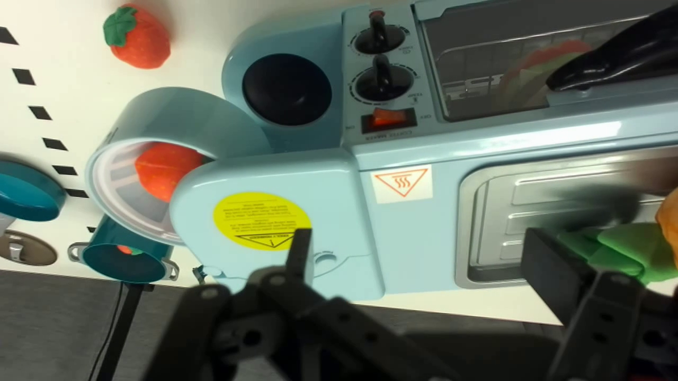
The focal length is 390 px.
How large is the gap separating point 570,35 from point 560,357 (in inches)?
10.97

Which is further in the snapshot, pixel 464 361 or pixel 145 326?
pixel 145 326

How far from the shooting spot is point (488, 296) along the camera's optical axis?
28.08 inches

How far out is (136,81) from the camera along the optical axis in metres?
0.422

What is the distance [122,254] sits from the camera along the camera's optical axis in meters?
0.572

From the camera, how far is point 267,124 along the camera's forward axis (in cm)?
41.0

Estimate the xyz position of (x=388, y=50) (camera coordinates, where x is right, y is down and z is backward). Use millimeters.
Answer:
(33, -100, -273)

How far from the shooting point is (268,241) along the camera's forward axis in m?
0.264

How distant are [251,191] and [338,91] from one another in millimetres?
188

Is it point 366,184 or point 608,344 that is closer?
point 608,344

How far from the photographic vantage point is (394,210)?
24.6 cm

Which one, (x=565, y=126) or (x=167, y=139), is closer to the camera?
(x=565, y=126)

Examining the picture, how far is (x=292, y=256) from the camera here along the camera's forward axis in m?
0.130

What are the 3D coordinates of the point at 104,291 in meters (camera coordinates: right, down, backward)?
(-0.688, 0.289, -1.131)

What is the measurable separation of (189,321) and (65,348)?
49.55 inches

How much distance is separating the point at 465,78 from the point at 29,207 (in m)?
0.623

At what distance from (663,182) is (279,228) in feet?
0.758

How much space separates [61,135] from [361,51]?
418 mm

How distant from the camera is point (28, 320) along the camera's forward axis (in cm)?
106.7

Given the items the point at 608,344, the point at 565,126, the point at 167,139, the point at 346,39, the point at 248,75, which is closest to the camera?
the point at 608,344

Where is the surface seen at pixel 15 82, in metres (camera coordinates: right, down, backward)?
(-0.360, -0.121, -0.430)

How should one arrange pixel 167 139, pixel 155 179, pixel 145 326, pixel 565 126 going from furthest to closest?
pixel 145 326, pixel 155 179, pixel 167 139, pixel 565 126

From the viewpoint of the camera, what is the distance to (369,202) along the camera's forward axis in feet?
0.789
